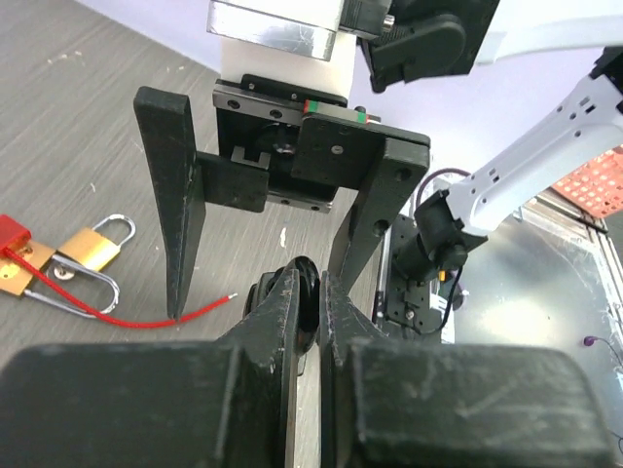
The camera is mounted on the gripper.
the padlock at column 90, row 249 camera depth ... 40.8 centimeters
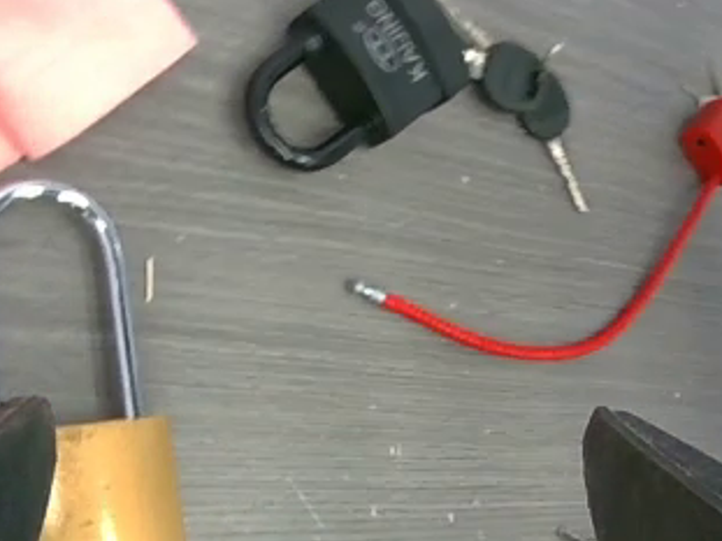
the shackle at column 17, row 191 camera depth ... 25.5 centimeters
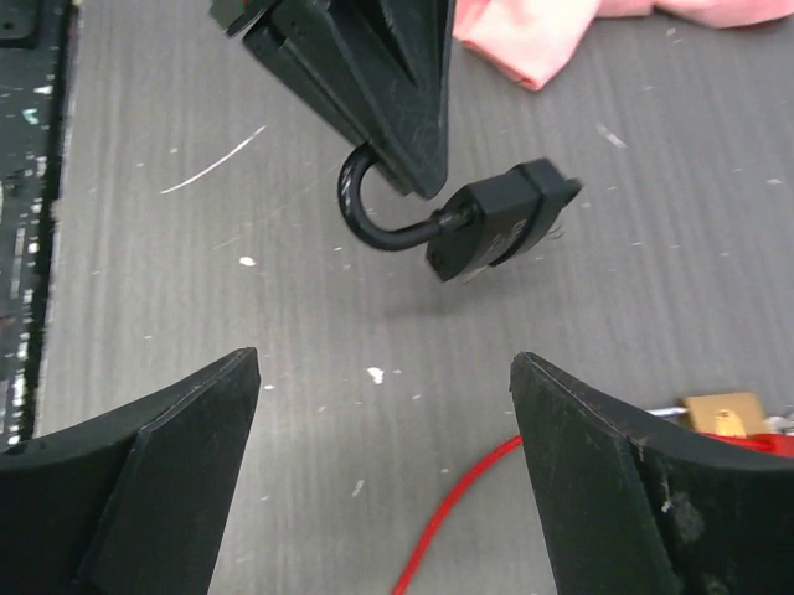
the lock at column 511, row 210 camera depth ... 19.4 centimeters
